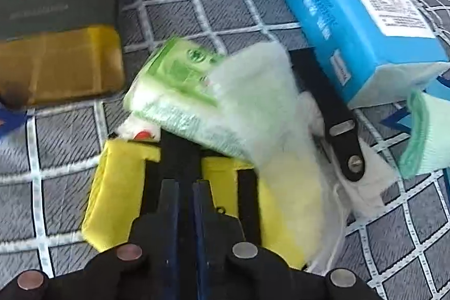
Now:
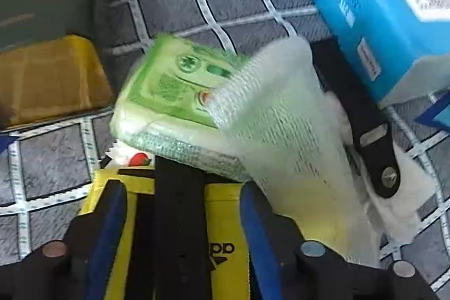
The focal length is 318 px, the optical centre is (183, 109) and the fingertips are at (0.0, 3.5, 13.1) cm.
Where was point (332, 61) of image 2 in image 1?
[308, 67]
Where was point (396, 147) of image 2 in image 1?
[362, 141]
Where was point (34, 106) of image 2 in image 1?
[51, 89]
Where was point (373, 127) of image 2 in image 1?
[341, 122]
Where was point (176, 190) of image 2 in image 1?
[176, 162]
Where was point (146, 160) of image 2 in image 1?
[150, 135]
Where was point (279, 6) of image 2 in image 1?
[266, 21]
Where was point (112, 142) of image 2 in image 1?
[122, 118]
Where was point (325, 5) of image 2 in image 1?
[305, 22]
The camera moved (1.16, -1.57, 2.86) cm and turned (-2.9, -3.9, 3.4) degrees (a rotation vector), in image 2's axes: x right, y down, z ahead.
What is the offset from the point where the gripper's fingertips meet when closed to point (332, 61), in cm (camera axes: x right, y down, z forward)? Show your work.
Same point in image 1: (308, 67)
Lens distortion: large, but it has little effect on this depth
With the camera's turn undone = (308, 67) rotated by (2.9, 3.9, -3.4) degrees = (332, 41)
Shift in y = 41 − 61 = -20 px
Pixels from centre = 41 − 109 = -68 px
Depth = (focal length × move down − pixels from centre × move ahead) / shift = (318 × (-1.57) − (-68) × 2.86) / (-20) = (-499.26 − (-194.48)) / (-20) = -304.78 / (-20) = 15.2 cm
Right of the camera ≈ 7.8 cm
Down from the camera ≈ -2.5 cm
From the fingertips = (right, down, depth) − fingertips = (7.8, -2.5, 15.2) − (0.0, 3.5, 13.1) = (7.8, -6.0, 2.1) cm
Between the fingers? no
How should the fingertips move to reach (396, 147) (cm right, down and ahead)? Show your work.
Same point in image 1: (362, 141)
Lens distortion: too large to triangulate
Depth ≈ 14.2 cm
Right of the camera ≈ 11.5 cm
Down from the camera ≈ 2.0 cm
From the fingertips = (right, down, depth) − fingertips = (11.5, 2.0, 14.2) − (0.0, 3.5, 13.1) = (11.5, -1.5, 1.1) cm
Between the fingers? no
